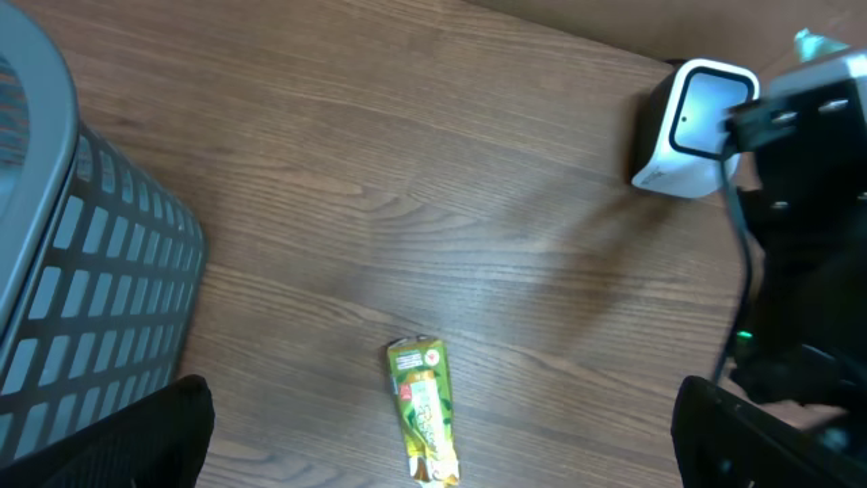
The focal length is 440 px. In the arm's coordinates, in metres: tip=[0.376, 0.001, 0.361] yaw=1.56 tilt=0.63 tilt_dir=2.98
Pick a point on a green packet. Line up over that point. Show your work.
Green packet: pixel (416, 353)
Where the gripper would land: (396, 337)
Offset right in the picture ≈ 0.019 m
Offset up in the picture ≈ -0.013 m
Picture right, in the arm's axes = (cos(yaw), sin(yaw)) = (cos(1.56), sin(1.56)) = (0.011, 1.000)
Picture up, in the arm's axes = (-sin(yaw), cos(yaw)) = (-1.000, 0.011)
Move = offset right × picture right + offset up × picture up = 0.019 × (0.011, 1.000) + (-0.013) × (-1.000, 0.011) = (0.013, 0.019) m
Goal = tip + move = (0.376, 0.001) + (0.013, 0.019) = (0.389, 0.020) m
Length of the move = √(0.013² + 0.019²) = 0.023 m
Lined up before the move (within 0.02 m)? 0.023 ≥ 0.02, so no
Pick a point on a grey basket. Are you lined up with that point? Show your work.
Grey basket: pixel (103, 248)
Where the gripper would land: (396, 337)
Offset right in the picture ≈ -0.175 m
Offset up in the picture ≈ 0.057 m
Picture right, in the arm's axes = (cos(yaw), sin(yaw)) = (cos(1.56), sin(1.56)) = (0.011, 1.000)
Picture up, in the arm's axes = (-sin(yaw), cos(yaw)) = (-1.000, 0.011)
Move = offset right × picture right + offset up × picture up = -0.175 × (0.011, 1.000) + 0.057 × (-1.000, 0.011) = (-0.059, -0.174) m
Goal = tip + move = (0.376, 0.001) + (-0.059, -0.174) = (0.317, -0.173) m
Length of the move = √((-0.059)² + (-0.174)²) = 0.184 m
Lined up (within 0.02 m)? 0.184 ≥ 0.02, so no
